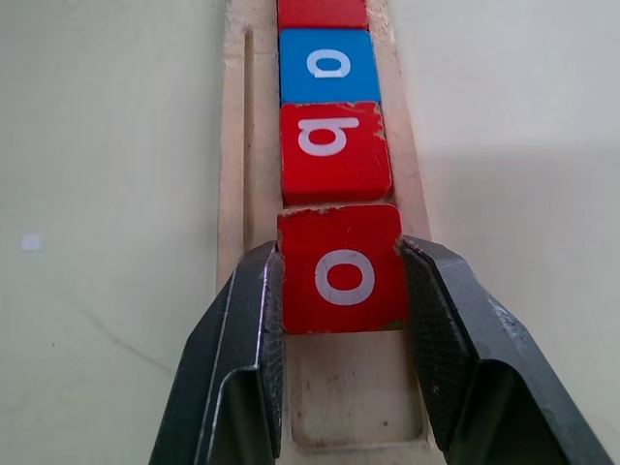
How far does the spot at pixel (469, 194) lie from the point of view of this shot, in millimeters? ~120 mm
depth from camera for the spot at pixel (220, 94)
(Unit: millimeters) ~134 mm
depth from camera for the spot at pixel (118, 297)
(Unit: millimeters) ~108 mm
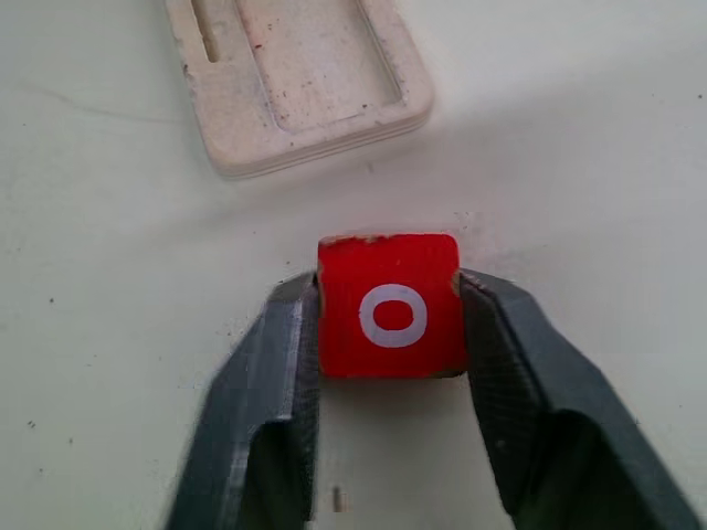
How far does the spot at pixel (105, 349) lie from the point of view of this shot, in millimeters? ~102 mm
depth from camera for the spot at pixel (274, 74)
(Unit: millimeters) ~119 mm
depth from camera for the spot at pixel (200, 116)
(Unit: millimeters) ~113 mm
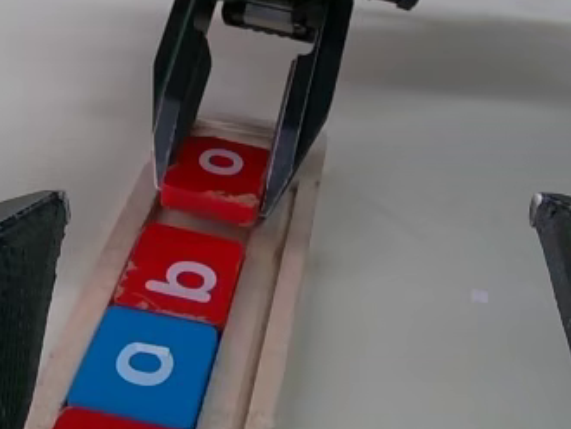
How far does the spot at pixel (26, 102) lie from the point of view of this shot, in millimeters? ~254 mm
depth from camera for the spot at pixel (455, 317)
(Unit: millimeters) ~207 mm
depth from camera for the spot at pixel (383, 236)
(Unit: millimeters) ~227 mm
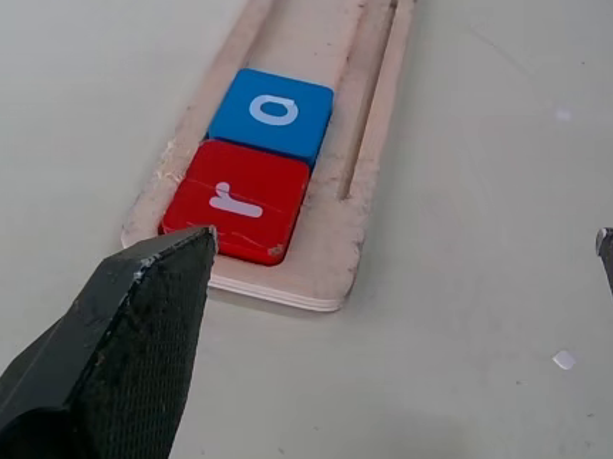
How far does the spot at pixel (435, 422) lie from the point of view of this shot, in millimeters? ~128 mm
depth from camera for the spot at pixel (524, 57)
(Unit: millimeters) ~207 mm
depth from camera for the spot at pixel (592, 444)
(Unit: millimeters) ~128 mm
